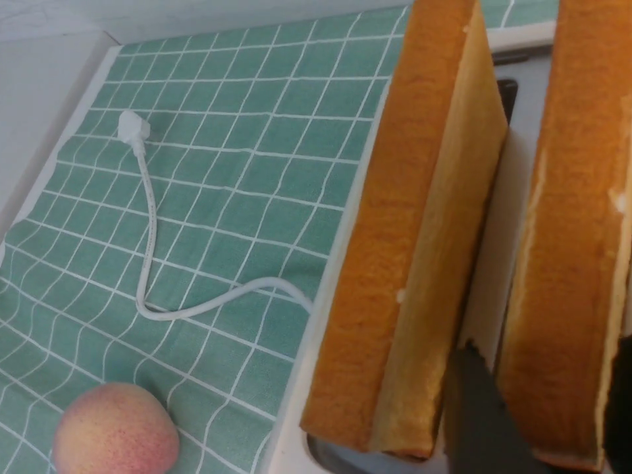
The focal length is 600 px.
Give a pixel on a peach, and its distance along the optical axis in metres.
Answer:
(115, 432), 0.391 metres

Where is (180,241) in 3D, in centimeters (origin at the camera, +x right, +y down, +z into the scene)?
(-12.4, 0.4, 54.7)

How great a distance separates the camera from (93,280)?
598 millimetres

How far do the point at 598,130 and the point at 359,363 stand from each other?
7.3 cm

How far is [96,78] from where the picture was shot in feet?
2.722

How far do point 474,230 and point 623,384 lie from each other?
0.271ft

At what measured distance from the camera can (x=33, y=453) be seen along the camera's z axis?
510mm

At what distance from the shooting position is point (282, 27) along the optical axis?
2.032ft

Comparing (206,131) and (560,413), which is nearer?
(560,413)

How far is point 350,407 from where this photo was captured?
13.1cm

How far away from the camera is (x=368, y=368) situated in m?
0.133

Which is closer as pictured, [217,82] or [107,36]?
[217,82]

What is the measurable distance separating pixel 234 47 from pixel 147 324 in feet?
1.047

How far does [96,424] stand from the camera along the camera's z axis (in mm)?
392

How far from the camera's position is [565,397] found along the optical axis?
4.40 inches

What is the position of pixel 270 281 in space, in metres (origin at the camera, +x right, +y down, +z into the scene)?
(-0.034, 0.034, 0.455)

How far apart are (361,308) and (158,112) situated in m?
0.596

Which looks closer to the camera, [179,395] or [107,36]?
[179,395]
